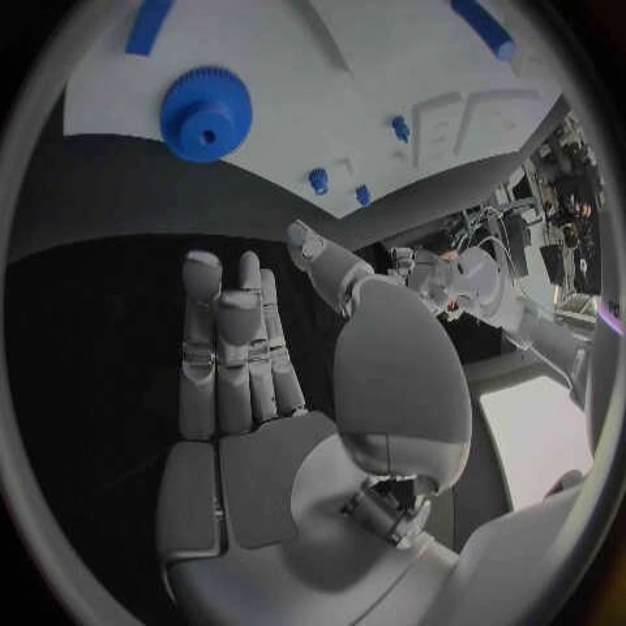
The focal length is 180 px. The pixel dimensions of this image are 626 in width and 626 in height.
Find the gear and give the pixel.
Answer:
(208, 114)

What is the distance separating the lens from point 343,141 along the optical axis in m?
0.145

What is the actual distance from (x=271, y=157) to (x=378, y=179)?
0.171 meters

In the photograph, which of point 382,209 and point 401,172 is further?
point 382,209

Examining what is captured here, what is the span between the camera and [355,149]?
158mm

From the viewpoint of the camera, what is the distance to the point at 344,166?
184 mm

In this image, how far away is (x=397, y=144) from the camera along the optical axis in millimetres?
153

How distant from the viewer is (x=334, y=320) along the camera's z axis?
3.985 ft

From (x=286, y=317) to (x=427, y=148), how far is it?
72.7 cm

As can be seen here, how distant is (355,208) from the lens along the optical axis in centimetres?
31.1

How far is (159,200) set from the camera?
5.10 inches

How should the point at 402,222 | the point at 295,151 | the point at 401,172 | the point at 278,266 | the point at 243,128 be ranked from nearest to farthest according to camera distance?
the point at 243,128 → the point at 295,151 → the point at 401,172 → the point at 402,222 → the point at 278,266

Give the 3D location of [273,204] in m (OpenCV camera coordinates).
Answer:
(-0.051, -0.125, 0.233)

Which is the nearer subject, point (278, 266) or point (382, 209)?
point (382, 209)

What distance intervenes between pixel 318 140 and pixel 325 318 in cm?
99.1

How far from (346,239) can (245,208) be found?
1.301 feet

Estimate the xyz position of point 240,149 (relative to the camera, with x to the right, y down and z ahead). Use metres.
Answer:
(-0.059, -0.113, 0.121)

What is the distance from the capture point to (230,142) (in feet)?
0.292
